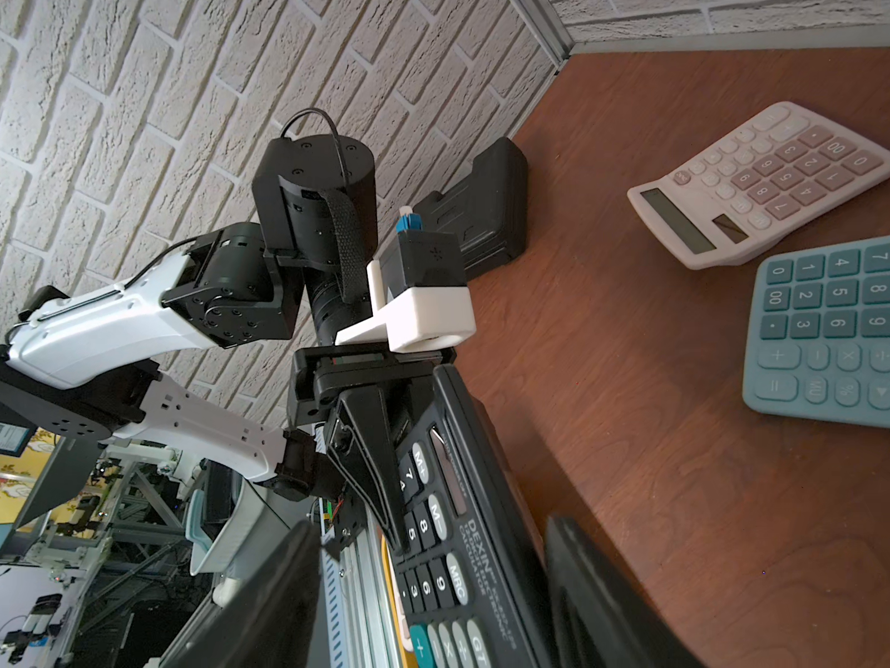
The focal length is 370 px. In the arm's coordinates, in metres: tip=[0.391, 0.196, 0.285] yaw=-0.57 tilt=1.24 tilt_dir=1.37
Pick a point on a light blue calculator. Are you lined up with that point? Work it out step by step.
Light blue calculator: pixel (867, 332)
Where the gripper would land, going straight down: (495, 550)
Error right in the image ≈ 0.126 m
Error up in the image ≈ 0.122 m
Image right, in the arm's axes = (cos(yaw), sin(yaw)) = (cos(-0.57), sin(-0.57)) = (0.842, -0.540)
Image up, in the arm's axes = (-sin(yaw), cos(yaw)) = (0.540, 0.842)
Move = error right · image right + error up · image up = 0.126 · (0.842, -0.540) + 0.122 · (0.540, 0.842) = (0.172, 0.035) m
New position = tip + move = (0.391, 0.196) + (0.172, 0.035) = (0.563, 0.231) m
Distance to move = √(0.172² + 0.035²) = 0.176 m
Lined up (within 0.02 m)? 0.176 ≥ 0.02, so no
